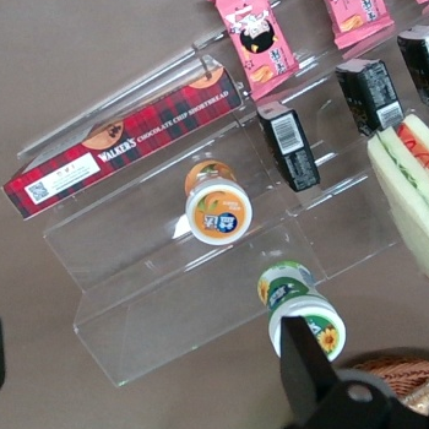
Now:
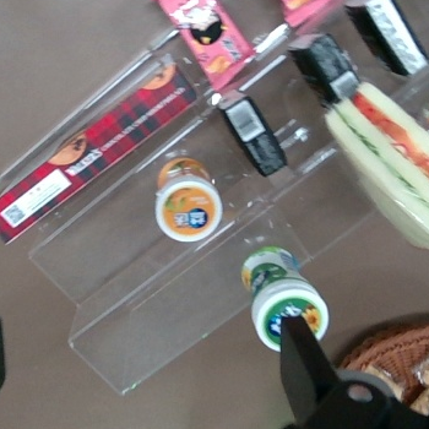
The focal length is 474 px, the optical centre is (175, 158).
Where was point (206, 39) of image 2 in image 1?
[254, 47]
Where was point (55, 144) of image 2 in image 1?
[87, 126]
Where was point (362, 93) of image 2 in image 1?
[407, 125]
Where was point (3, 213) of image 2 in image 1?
[27, 189]
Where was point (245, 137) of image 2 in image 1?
[284, 150]
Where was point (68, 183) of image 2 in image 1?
[97, 168]
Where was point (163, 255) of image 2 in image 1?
[178, 254]
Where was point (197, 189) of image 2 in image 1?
[232, 194]
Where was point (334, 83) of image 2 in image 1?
[379, 111]
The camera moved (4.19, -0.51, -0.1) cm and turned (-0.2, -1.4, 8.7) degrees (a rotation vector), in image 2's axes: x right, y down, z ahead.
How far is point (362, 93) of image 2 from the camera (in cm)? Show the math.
Same point in image 1: (407, 125)
Lens distortion: small
Without the rotation = (407, 125) rotated by (0.2, 1.4, -8.7) degrees = (414, 87)
Shift in x = 414 − 362 = 52 px
Pixels from centre = 414 − 175 = 239 px
Depth = (focal length × move right − pixels from centre × move ahead) ÷ shift = (474 × 4.19 − 239 × (-0.1)) ÷ 52 = (1986.06 − (-23.9)) ÷ 52 = 2009.96 ÷ 52 = 38.7 cm
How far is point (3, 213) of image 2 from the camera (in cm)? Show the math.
Same point in image 1: (27, 189)
Lens distortion: small
Without the rotation = (27, 189) rotated by (0.2, 1.4, -8.7) degrees = (46, 208)
Shift in x = 46 − 3 = 43 px
Pixels from centre = 46 − 175 = -129 px
Depth = (focal length × move right − pixels from centre × move ahead) ÷ shift = (474 × 4.19 − (-129) × (-0.1)) ÷ 43 = (1986.06 − 12.9) ÷ 43 = 1973.16 ÷ 43 = 45.9 cm
